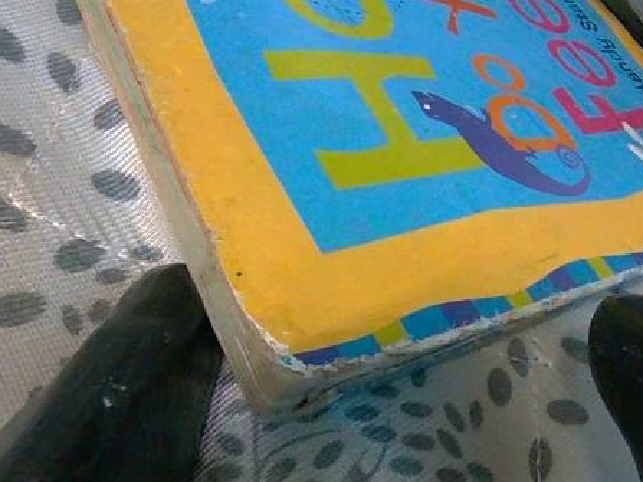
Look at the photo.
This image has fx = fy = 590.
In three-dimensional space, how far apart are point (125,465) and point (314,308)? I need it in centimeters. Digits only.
2.8
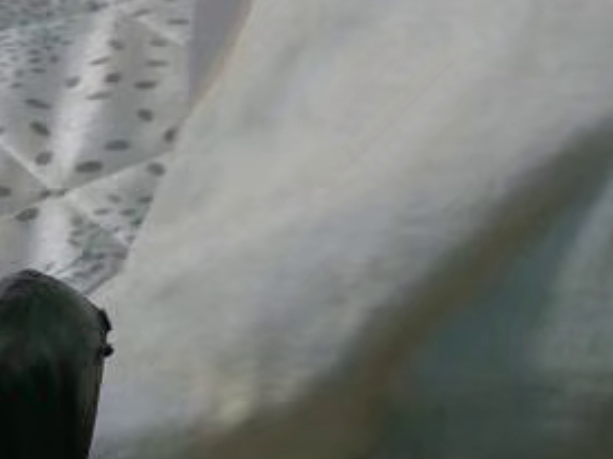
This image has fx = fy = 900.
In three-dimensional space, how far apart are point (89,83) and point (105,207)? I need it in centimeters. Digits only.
7.9
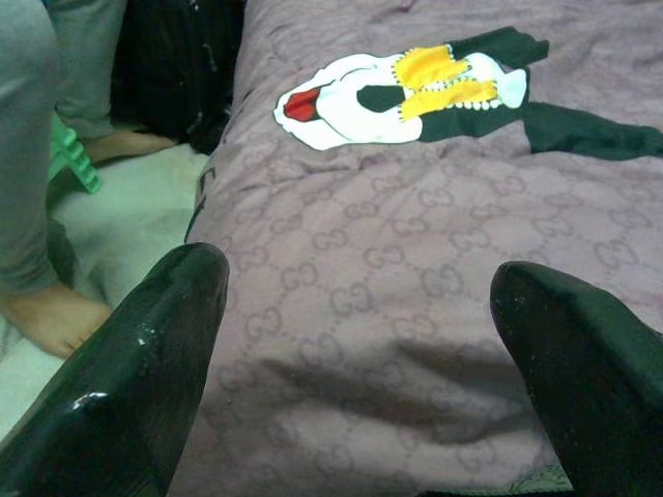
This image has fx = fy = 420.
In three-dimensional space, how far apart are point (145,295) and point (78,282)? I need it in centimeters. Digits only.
82.1
